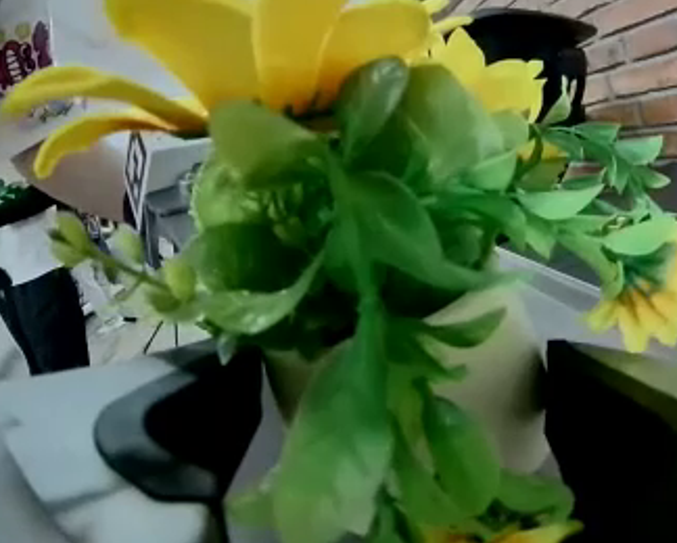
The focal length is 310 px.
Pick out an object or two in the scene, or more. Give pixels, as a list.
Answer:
- pot (504, 387)

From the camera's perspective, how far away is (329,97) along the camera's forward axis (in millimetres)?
75

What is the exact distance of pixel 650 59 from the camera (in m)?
0.272

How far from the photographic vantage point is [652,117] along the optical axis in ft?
1.052

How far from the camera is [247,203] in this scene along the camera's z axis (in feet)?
0.275

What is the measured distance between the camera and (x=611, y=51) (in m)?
0.333

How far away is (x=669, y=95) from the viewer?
0.891 ft

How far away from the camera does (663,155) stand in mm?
333
